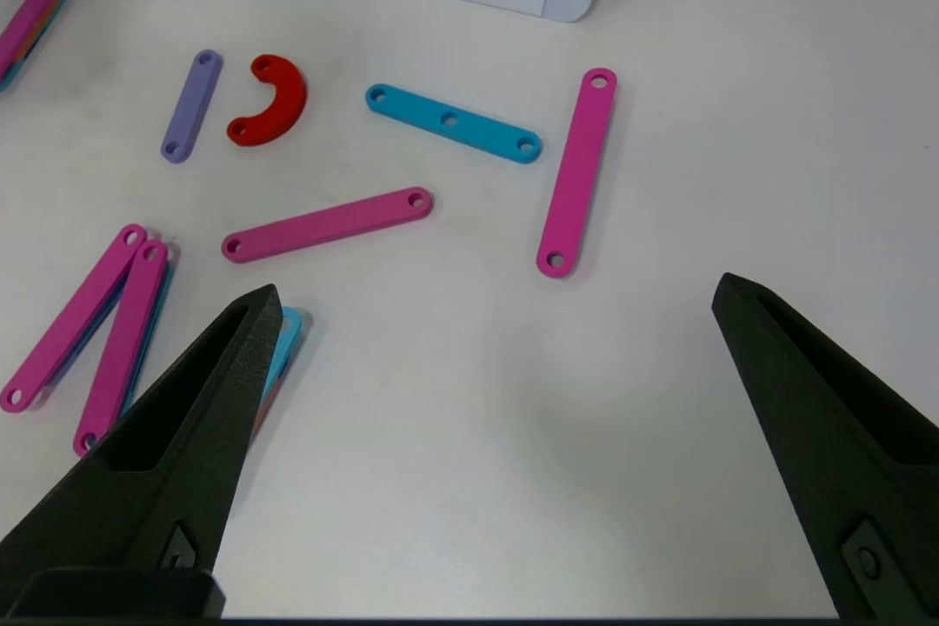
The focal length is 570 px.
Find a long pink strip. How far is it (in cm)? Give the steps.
Position in the image: (50, 353)
Opposite edges: (7, 411), (143, 228)
Span in the image = sqrt((143 - 7)^2 + (411 - 228)^2) = 228 px
Physical span ≈ 12.9 cm
Distance = focal length * physical span / span in the image = 570 * 12.9 / 228 = 32.2 cm
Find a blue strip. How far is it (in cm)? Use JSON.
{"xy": [490, 136], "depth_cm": 32.7}
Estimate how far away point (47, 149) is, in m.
0.397
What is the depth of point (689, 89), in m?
0.323
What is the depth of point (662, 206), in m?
0.304
